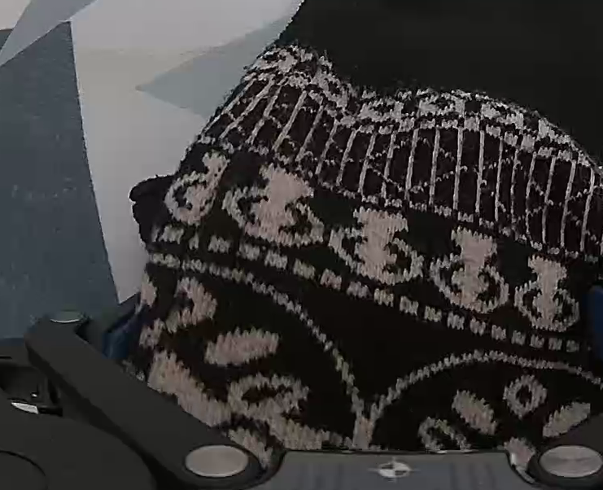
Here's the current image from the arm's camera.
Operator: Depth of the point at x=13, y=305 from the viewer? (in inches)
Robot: approximately 6.8 inches
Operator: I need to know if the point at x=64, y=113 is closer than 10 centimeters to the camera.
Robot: no
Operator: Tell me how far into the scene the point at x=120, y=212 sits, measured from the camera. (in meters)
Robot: approximately 0.188 meters
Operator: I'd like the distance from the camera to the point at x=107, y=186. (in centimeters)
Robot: approximately 19.2 centimeters
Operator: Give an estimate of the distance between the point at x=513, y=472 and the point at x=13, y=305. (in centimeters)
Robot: approximately 15.7 centimeters
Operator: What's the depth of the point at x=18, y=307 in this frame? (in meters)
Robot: approximately 0.172 meters
